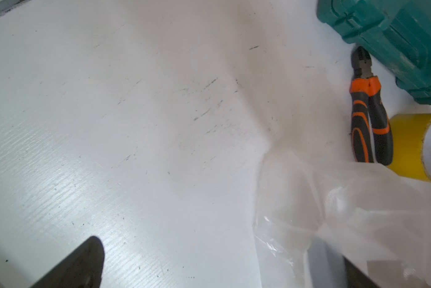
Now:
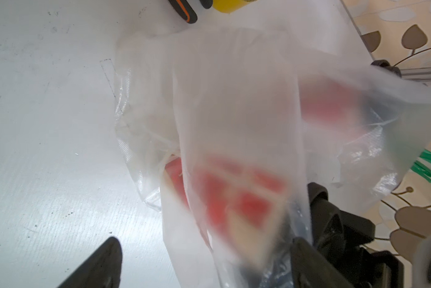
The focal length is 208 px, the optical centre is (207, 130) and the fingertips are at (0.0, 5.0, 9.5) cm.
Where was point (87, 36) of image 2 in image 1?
[285, 143]
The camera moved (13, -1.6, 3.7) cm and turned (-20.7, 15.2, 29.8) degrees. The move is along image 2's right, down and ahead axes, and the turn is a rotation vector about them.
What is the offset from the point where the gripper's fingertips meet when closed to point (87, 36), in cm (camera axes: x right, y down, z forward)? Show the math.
In image 1: (285, 143)
Lens distortion: small
With the camera's turn undone = (285, 143) rotated by (20.7, -15.2, -29.8) degrees = (208, 43)
Parallax in x = 208 - 87 = 121 px
Pixels from centre = 208 - 207 = 1 px
Depth = (focal length * move right - pixels from centre * move ahead) / parallax = (208 * 13 - 1 * 3.7) / 121 = (2704 - 3.7) / 121 = 2700.3 / 121 = 22.3 cm
Right of the camera: about -12.9 cm
Down from the camera: about -9.4 cm
Offset = (right, down, depth) - fingertips = (-12.9, -9.4, 22.3) - (0.0, 5.0, 9.5) = (-12.9, -14.4, 12.8) cm
Between the fingers? no
